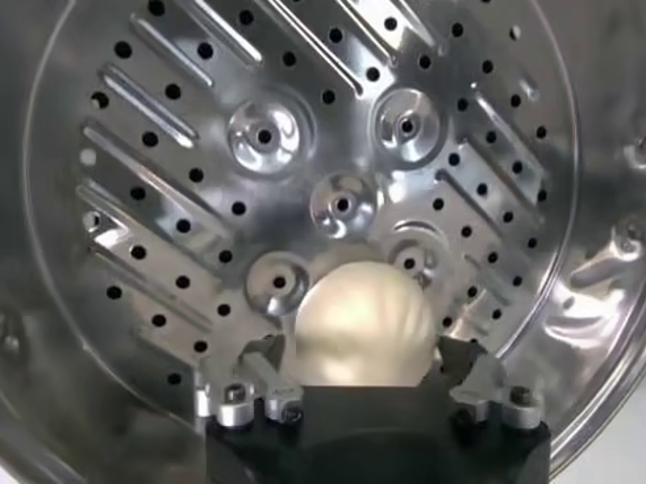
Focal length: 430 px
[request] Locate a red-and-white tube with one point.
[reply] I can't find the red-and-white tube in this picture.
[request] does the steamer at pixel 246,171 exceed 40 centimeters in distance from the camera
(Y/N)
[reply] N.
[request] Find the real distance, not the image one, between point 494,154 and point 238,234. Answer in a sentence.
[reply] The estimated distance from point 238,234 to point 494,154 is 14.5 centimeters.
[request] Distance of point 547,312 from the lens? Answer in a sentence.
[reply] From where the picture was taken, point 547,312 is about 25.0 centimeters away.
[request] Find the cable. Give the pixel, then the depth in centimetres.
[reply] I don't see any cable in this image.
